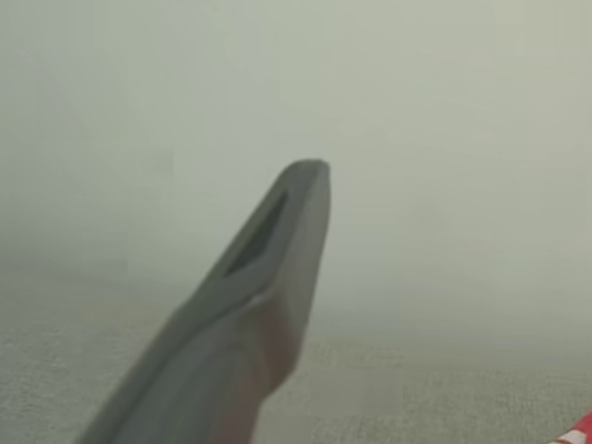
- What distance separates the spot at (294, 271) from the camera?
- 9.6cm.
- How far is the spot at (486, 421) from me, looking through this camera?
- 31.3cm.
- Determine whether the spot at (191, 341) or the spot at (499, 238) is closer to the camera.
- The spot at (191, 341).
- what is distance of the spot at (502, 46) to the camera
- 38.6cm.
- does the spot at (310, 20) exceed 30cm in distance from the camera
Yes or no?
- Yes.
- what depth is the spot at (205, 50) at
- 44.3cm.
- Let me check the distance from the spot at (294, 271) to the spot at (191, 341).
- 1.8cm.
